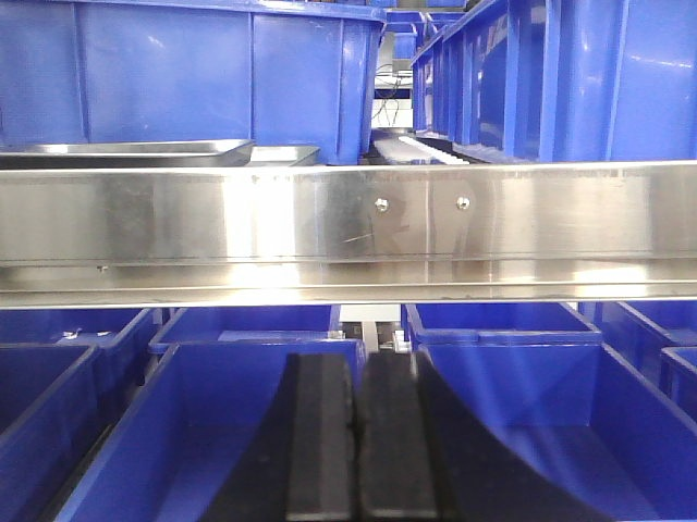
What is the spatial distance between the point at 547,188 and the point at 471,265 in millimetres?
71

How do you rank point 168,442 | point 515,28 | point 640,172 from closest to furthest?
point 640,172 < point 515,28 < point 168,442

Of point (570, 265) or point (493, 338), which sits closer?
point (570, 265)

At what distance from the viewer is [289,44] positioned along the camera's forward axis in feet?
1.907

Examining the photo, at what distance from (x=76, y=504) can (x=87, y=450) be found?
0.996 feet

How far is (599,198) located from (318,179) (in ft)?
0.602

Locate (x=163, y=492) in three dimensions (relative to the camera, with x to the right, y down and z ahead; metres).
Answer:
(-0.282, 0.387, 0.842)

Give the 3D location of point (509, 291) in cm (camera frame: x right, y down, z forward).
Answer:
(11.3, 3.4, 37.5)

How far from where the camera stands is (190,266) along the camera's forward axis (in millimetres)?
366

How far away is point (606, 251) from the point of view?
0.363 meters

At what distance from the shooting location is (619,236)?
0.359 m

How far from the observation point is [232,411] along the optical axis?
0.980 metres

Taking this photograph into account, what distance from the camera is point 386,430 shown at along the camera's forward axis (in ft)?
0.290

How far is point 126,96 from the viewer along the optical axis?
0.593m

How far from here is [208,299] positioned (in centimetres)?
37.6

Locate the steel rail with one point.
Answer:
[349,223]

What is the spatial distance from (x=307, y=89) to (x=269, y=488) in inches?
22.07

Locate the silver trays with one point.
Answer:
[132,152]

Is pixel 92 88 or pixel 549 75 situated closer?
pixel 549 75
